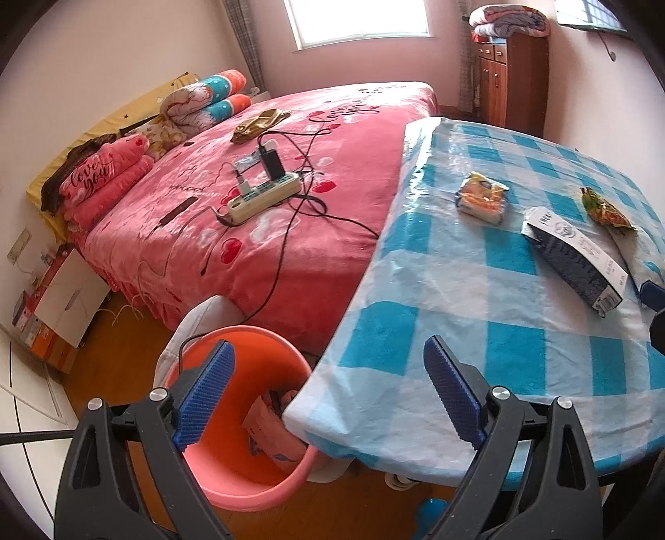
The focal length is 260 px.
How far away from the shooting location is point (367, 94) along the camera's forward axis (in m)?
1.11

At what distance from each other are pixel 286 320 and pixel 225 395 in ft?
0.55

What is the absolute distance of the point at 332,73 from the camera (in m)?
2.14

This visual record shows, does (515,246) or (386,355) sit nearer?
(386,355)

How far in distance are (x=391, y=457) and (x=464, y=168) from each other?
34.7 centimetres

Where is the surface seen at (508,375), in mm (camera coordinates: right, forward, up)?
(126, 136, -74)

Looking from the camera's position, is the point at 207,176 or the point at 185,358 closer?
the point at 185,358

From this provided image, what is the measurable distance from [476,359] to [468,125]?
47.6 centimetres

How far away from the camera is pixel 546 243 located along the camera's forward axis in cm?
17.4

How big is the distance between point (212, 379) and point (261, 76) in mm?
3238

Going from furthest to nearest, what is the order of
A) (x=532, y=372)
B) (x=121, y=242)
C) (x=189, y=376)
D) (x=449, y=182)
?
(x=121, y=242)
(x=449, y=182)
(x=532, y=372)
(x=189, y=376)

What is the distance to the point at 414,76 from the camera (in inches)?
74.87

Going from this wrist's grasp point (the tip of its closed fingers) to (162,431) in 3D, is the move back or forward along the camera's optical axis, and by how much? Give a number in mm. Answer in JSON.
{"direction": "back", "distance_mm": 81}

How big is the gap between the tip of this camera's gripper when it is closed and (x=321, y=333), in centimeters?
26.4

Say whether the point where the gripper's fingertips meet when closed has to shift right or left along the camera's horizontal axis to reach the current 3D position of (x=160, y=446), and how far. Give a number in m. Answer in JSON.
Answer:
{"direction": "left", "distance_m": 0.045}

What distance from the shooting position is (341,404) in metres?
0.15

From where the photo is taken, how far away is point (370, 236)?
0.39m

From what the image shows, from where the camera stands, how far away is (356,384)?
0.16 meters

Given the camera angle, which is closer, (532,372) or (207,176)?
(532,372)

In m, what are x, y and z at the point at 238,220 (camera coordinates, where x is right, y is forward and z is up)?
(-0.191, 0.506, 0.107)

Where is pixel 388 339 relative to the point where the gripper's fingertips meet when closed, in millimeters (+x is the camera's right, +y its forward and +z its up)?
(42, 43, -14)

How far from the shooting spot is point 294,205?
49.6 centimetres

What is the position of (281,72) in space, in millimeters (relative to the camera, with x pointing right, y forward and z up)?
(-543, 2227, 2278)

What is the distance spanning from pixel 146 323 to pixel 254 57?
287.0cm

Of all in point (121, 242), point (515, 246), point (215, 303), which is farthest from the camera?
point (121, 242)

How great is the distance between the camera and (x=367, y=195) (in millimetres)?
467

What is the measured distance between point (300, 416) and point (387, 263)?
0.15 meters
